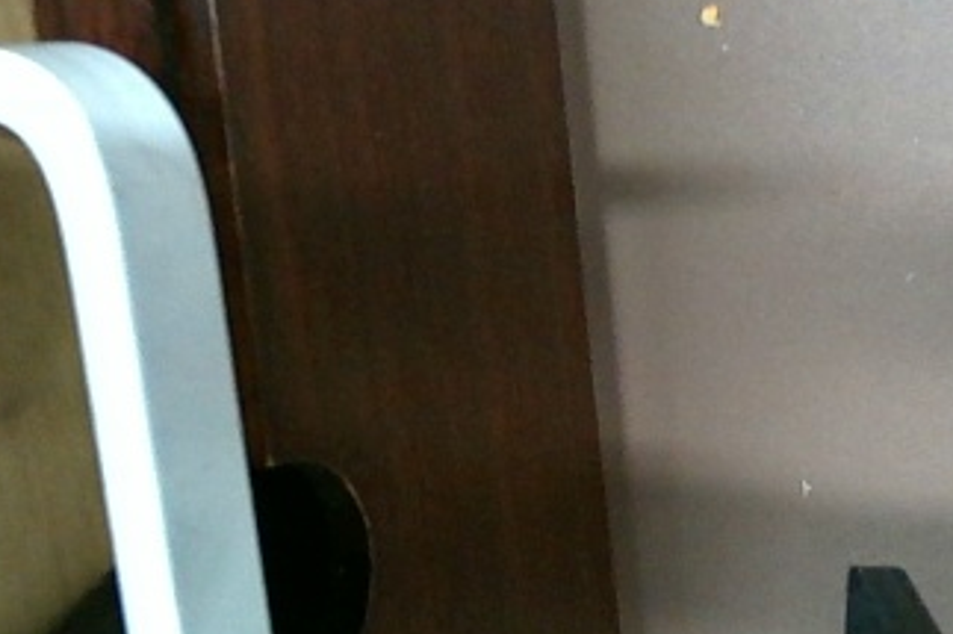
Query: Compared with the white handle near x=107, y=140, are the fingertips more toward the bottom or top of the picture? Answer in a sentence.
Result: The fingertips are nearer the bottom of the picture than the white handle near x=107, y=140.
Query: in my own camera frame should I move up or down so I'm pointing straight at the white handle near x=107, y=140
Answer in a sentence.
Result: Shift up.
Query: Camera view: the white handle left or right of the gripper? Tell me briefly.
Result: Hmm, left.
